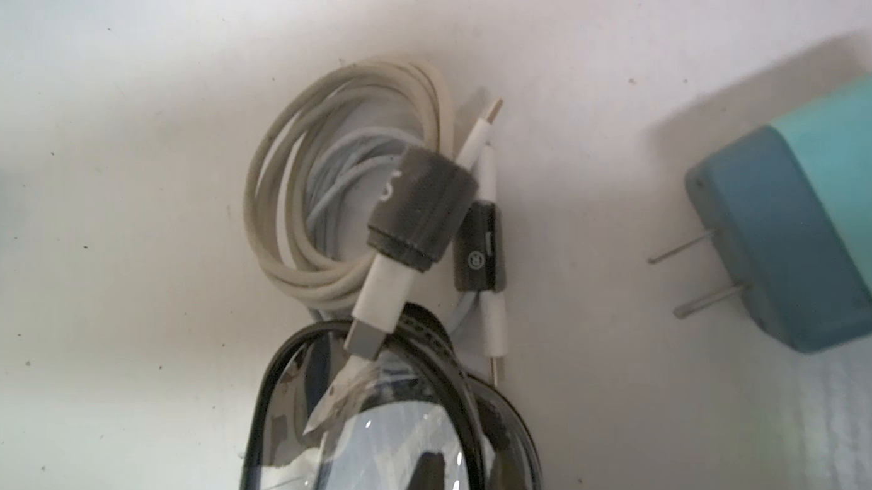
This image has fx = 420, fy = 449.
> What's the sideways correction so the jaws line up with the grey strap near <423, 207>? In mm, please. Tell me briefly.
Best guess: 10 mm to the left.
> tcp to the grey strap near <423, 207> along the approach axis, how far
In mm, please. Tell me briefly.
About 24 mm along the axis.
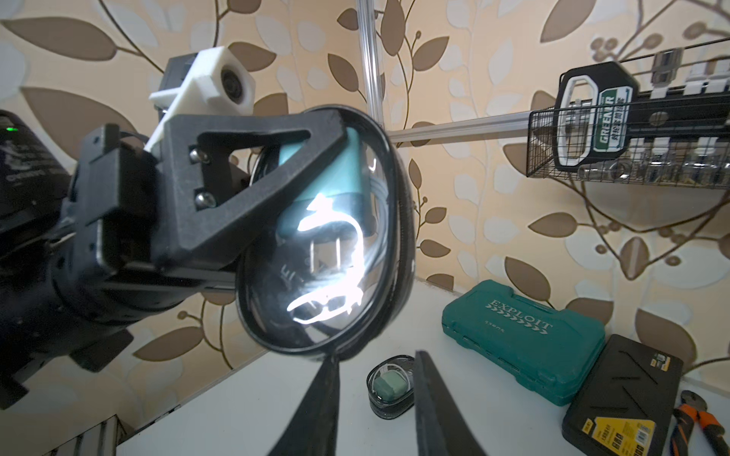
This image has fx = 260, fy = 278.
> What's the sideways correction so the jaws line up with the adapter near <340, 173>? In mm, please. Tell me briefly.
Best guess: 15 mm to the left.
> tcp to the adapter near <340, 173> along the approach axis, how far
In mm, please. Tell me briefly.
About 49 mm along the axis.
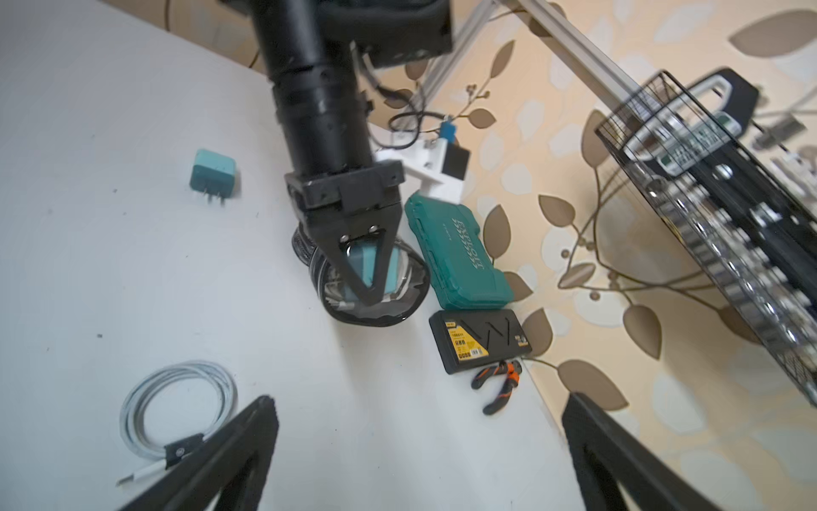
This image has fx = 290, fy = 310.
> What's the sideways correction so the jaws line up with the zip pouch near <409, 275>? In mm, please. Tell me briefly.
Best guess: 8 mm to the left.
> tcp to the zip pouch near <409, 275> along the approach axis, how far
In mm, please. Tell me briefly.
About 199 mm along the axis.
